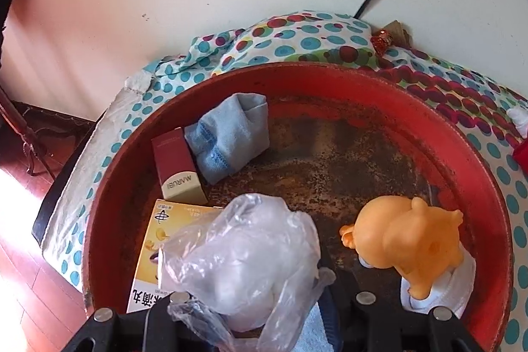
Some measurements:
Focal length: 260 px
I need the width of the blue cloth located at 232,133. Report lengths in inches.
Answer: 2.6 inches.
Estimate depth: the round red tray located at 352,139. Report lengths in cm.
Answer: 23.2 centimeters.
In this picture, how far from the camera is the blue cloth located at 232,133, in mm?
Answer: 185 millimeters.
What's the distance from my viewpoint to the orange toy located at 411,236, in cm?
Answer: 11.2 centimeters.
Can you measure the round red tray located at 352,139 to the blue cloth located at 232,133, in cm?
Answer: 11.3 centimeters.
